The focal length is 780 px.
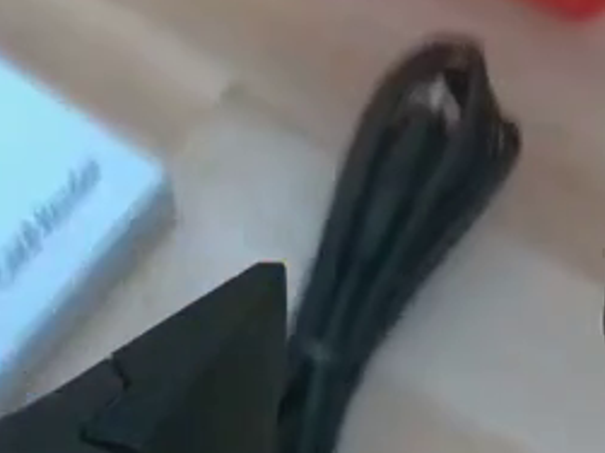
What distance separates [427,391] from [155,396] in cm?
11.4

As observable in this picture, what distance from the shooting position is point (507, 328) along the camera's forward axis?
0.592 ft

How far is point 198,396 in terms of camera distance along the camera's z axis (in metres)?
0.072

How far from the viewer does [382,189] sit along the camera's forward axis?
0.559 feet

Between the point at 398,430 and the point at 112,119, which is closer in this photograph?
the point at 398,430

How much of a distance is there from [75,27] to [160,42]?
22 mm

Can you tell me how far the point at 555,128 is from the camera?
0.661 feet

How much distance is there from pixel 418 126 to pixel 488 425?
68 mm

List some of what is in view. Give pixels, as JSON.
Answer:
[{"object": "coiled black cord", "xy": [386, 210]}]

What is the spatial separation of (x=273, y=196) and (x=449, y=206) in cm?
4.4

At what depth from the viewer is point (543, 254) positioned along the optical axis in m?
0.188

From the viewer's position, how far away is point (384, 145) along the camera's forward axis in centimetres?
17.5

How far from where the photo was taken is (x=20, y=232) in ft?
0.534

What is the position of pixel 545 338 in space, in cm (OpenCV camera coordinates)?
(5.7, 2.6, 18.0)

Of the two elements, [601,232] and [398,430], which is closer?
[398,430]

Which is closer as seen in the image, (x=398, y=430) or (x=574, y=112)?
(x=398, y=430)

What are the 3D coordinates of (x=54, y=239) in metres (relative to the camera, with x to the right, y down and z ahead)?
(-0.049, 0.002, 0.163)

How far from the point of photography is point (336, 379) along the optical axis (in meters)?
0.157
